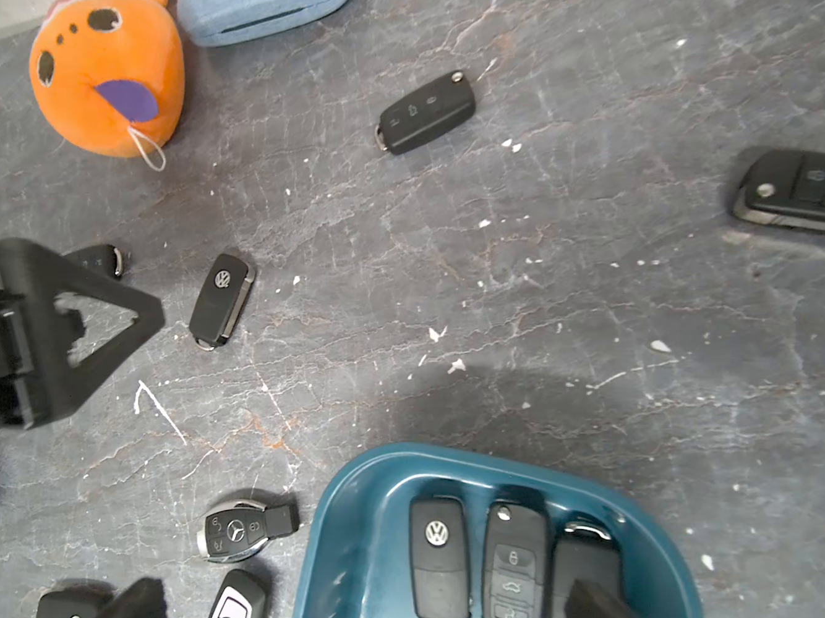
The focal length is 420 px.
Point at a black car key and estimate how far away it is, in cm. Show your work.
Pixel: (441, 103)
Edges: (411, 92), (437, 137)
Size in the image = √((437 - 411)² + (137 - 92)²) = 52 px
Real size ≈ 3.5 cm
Depth = focal length · real size / size in the image = 420 · 3.5 / 52 = 28.3 cm
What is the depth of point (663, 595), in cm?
17.7
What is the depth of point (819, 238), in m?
0.22
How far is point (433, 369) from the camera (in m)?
0.27
